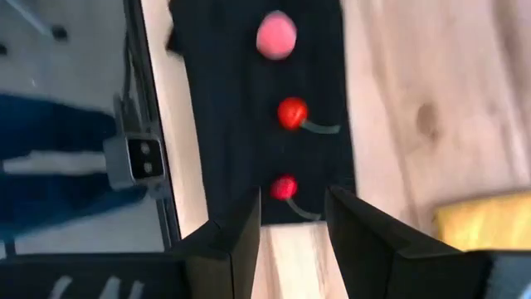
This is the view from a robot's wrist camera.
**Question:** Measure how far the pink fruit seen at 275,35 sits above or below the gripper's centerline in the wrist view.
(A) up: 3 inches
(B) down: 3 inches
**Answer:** A

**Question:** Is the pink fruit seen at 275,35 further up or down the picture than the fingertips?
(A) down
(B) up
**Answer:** B

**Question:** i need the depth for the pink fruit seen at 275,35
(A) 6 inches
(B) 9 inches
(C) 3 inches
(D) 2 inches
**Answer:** B

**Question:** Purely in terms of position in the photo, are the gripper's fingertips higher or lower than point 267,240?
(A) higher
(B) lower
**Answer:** A

